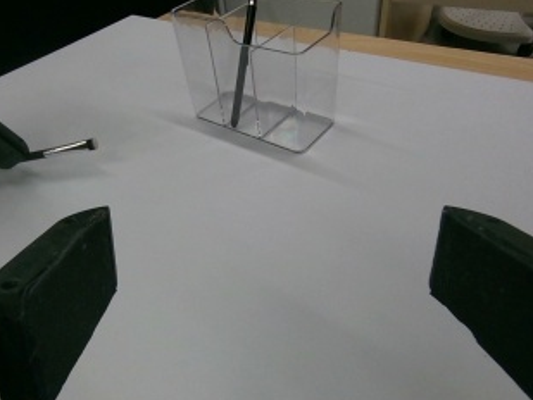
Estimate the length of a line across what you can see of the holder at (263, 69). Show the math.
True size ≈ 13.3 cm
Opposite edges: (185, 73), (337, 73)
Apparent size = 337 - 185 = 152 px
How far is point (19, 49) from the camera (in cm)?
127.3
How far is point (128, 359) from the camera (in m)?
0.203
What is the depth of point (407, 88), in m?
0.363
